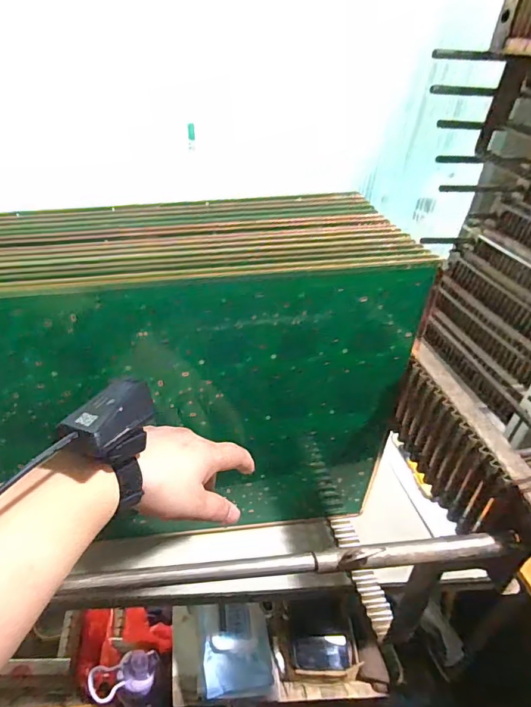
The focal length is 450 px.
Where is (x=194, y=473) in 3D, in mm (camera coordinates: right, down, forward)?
(-56, 92, 329)

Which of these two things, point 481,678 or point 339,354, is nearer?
point 339,354

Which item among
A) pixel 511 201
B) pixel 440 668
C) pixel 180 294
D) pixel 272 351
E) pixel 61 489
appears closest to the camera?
pixel 61 489

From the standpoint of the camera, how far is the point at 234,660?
0.529m

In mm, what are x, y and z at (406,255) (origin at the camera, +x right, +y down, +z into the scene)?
(104, -71, 394)

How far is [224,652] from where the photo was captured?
53.0 centimetres

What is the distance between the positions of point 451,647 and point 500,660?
0.129 meters

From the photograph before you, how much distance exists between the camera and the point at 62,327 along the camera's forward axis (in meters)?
0.337

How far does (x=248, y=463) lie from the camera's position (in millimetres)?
403

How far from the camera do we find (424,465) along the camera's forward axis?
40.8 centimetres

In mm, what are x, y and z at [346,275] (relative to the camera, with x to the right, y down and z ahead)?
(56, -56, 375)

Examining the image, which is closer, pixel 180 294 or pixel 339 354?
pixel 180 294

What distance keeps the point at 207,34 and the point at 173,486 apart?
69.58 inches

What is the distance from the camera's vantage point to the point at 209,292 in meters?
0.354

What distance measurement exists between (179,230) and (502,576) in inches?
15.18

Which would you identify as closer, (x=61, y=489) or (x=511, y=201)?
(x=61, y=489)

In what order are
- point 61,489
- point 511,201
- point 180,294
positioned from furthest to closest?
point 511,201 > point 180,294 > point 61,489

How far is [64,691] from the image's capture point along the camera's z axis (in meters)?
0.700

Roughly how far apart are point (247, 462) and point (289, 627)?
0.374m

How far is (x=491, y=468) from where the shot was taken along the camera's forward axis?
32.7 centimetres

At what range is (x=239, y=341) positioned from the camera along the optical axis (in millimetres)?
380

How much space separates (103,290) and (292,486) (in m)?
0.292
